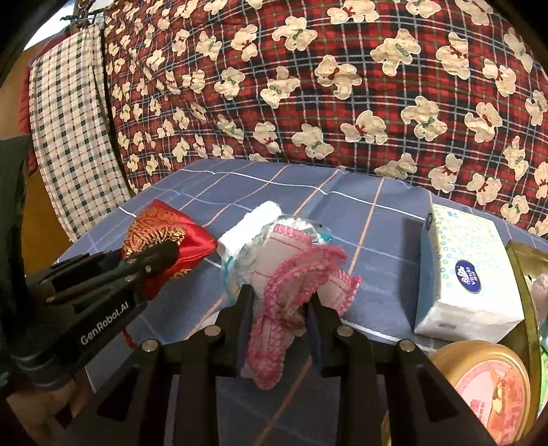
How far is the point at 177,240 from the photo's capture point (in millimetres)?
151

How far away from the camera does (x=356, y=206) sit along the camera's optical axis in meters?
0.27

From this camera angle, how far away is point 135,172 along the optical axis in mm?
682

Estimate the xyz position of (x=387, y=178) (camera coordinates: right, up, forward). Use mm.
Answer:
(191, 99, 318)

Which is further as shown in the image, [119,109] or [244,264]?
[119,109]

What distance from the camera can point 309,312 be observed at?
9.4 centimetres

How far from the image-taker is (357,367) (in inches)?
2.15

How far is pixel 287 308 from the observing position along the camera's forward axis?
0.325ft

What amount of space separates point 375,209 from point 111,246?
393 mm

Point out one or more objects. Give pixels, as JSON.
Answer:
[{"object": "gold-rimmed tray", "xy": [522, 271]}, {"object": "pale blue tissue pack", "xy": [462, 270]}, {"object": "checked cloth", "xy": [69, 120]}, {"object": "pink lid", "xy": [486, 381]}]

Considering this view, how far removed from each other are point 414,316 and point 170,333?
206 mm

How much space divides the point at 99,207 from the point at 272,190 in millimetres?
849

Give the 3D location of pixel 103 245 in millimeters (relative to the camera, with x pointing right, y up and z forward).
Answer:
(-277, -14, 254)

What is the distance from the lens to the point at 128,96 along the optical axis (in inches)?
19.15

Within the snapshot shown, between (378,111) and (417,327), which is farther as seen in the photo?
(378,111)

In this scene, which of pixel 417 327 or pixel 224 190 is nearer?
pixel 417 327

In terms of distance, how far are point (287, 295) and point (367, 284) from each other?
10.8 cm

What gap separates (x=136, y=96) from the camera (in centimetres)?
48.4
